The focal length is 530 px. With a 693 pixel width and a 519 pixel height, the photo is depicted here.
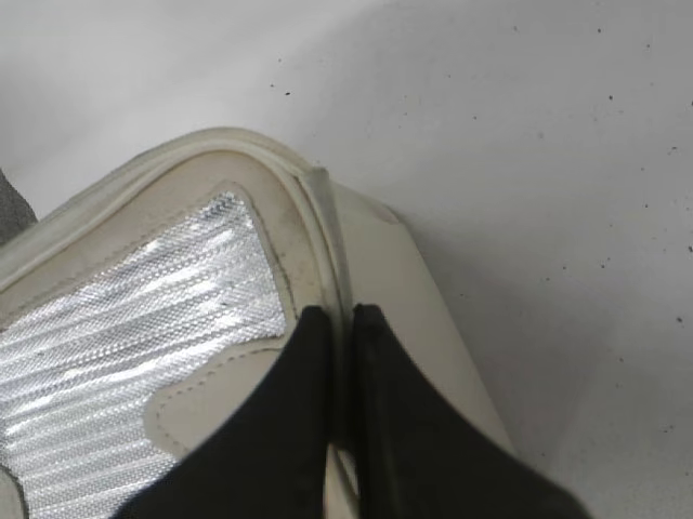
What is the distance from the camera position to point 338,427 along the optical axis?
10.2 centimetres

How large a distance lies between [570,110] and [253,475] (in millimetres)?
190

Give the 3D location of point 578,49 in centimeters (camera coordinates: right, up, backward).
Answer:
(8.9, 7.4, -20.7)

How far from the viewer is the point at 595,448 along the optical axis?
0.199 meters

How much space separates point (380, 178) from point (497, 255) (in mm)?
60

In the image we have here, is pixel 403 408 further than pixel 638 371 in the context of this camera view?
No

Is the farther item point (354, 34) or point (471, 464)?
point (354, 34)

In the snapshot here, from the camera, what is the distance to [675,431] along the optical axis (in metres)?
0.190

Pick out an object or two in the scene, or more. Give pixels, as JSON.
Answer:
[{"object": "bag", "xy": [401, 281]}]

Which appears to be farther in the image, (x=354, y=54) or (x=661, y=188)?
(x=354, y=54)

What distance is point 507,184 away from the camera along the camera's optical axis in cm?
21.4

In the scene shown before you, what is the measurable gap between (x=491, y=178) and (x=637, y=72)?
6.4cm

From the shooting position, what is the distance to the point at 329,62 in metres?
0.246

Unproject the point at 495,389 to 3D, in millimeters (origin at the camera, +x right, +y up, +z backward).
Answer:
(58, -60, -212)

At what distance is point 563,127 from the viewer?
0.208 m

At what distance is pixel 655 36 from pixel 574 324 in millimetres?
111

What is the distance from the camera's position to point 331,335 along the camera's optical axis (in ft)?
0.342

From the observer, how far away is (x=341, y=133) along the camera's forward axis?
0.242 metres
